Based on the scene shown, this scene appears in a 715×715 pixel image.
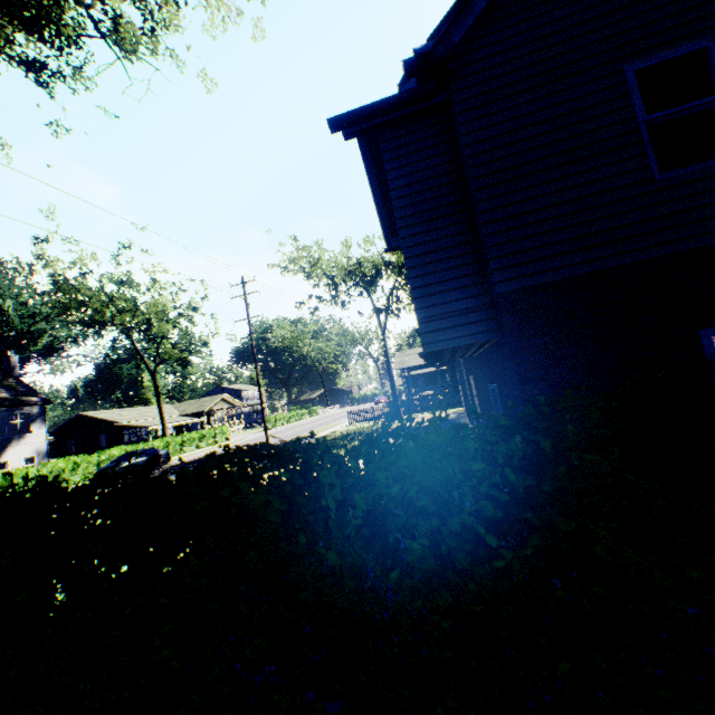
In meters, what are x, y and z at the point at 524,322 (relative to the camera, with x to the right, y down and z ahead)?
(2.20, -0.46, 4.70)

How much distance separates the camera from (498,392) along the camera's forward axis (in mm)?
6531

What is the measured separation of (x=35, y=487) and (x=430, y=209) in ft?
19.4

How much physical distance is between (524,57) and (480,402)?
7.87 metres

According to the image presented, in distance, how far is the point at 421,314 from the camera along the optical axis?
18.2 ft

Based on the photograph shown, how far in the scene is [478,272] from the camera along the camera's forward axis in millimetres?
5395

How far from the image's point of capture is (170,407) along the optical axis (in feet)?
191

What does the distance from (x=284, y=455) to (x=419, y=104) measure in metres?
5.26

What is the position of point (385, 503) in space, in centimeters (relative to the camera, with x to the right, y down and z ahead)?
(14, 70, 171)

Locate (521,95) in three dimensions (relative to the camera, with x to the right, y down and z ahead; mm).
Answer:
(2237, -3581, 4887)

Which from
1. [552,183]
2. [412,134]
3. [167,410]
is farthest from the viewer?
[167,410]

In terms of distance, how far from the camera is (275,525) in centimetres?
167

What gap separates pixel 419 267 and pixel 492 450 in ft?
14.5

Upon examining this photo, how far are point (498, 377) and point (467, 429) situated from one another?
4.92 m

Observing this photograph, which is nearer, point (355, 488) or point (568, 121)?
point (355, 488)

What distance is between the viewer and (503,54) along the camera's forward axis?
498 cm

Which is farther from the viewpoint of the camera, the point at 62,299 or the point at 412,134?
the point at 62,299

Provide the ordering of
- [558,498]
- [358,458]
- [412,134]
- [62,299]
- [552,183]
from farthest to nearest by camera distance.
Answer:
[62,299] → [412,134] → [552,183] → [358,458] → [558,498]

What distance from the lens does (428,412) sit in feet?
99.8

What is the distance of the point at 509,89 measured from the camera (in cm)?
493

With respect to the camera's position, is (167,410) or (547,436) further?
(167,410)

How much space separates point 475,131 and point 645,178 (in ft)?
7.29

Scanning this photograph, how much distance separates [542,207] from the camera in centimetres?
473
